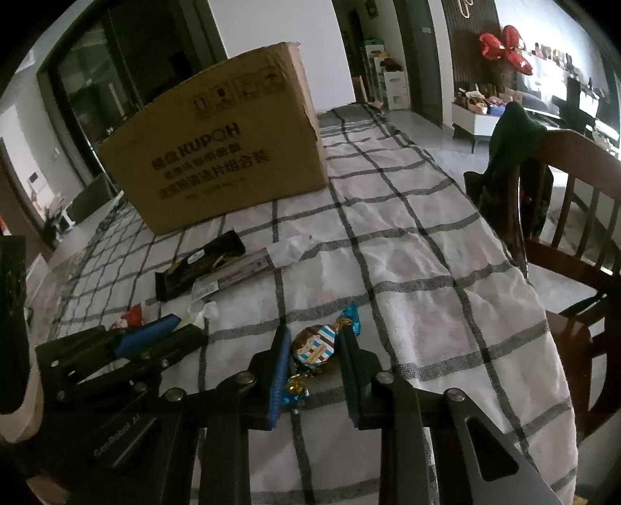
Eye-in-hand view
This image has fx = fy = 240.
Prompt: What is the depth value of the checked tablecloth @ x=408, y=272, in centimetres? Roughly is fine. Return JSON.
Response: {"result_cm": 14}

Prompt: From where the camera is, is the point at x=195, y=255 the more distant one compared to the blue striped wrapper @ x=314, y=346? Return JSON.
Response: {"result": true}

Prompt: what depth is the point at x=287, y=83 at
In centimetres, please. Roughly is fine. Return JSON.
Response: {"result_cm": 15}

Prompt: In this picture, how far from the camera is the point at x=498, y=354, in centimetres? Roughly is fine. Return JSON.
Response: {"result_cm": 10}

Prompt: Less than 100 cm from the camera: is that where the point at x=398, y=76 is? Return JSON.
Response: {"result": false}

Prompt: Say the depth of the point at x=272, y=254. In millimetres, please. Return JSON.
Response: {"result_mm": 166}

